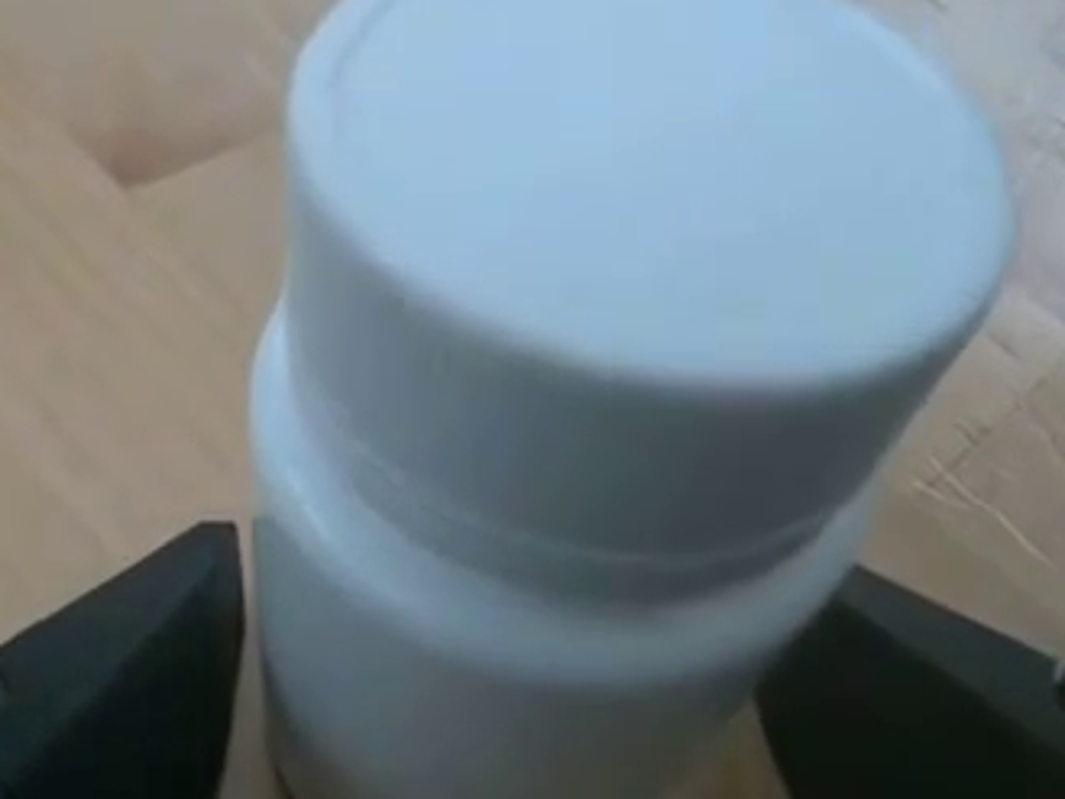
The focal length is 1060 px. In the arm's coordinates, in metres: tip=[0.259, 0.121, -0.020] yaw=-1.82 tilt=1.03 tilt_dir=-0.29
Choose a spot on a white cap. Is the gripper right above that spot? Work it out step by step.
White cap: at (652, 231)
Where the gripper would land: (503, 600)
Gap right in the image ≈ -0.003 m
Gap up in the image ≈ -0.014 m, after correcting for the viewing angle (in raw pixels, the point is above the landing spot)
Image right, in the arm's axes = (cos(yaw), sin(yaw)) = (cos(-1.82), sin(-1.82)) = (-0.247, -0.969)
Image up, in the arm's axes = (-sin(yaw), cos(yaw)) = (0.969, -0.247)
Move = gap right × image right + gap up × image up = -0.003 × (-0.247, -0.969) + (-0.014) × (0.969, -0.247) = (-0.013, 0.006) m
New position = tip + move = (0.259, 0.121) + (-0.013, 0.006) = (0.246, 0.127) m
Distance to move = √((-0.013)² + 0.006²) = 0.014 m
Lined up (within 0.02 m)? 0.014 < 0.02, so yes
